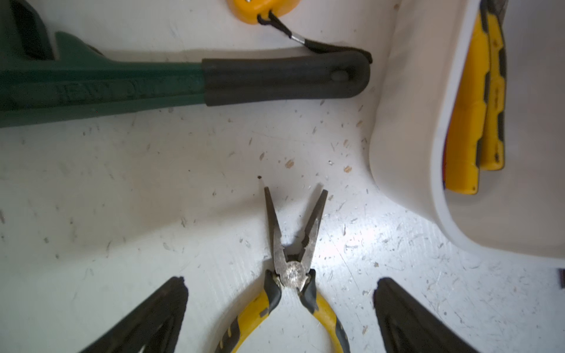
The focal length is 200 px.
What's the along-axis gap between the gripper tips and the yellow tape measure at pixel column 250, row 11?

7.4 centimeters

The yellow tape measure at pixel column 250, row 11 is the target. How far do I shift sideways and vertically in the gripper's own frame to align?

left: 1.8 centimeters; up: 11.4 centimeters

